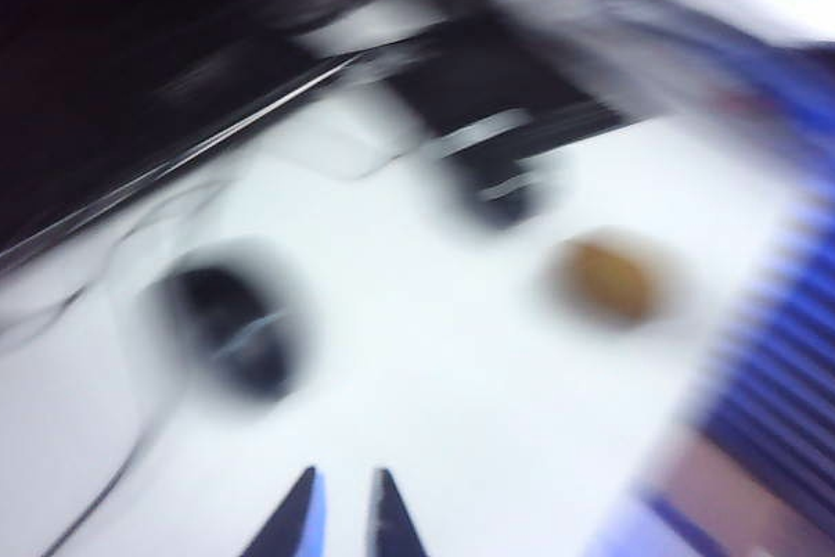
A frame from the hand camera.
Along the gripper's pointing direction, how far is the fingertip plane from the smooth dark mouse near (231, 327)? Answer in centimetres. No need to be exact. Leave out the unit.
22
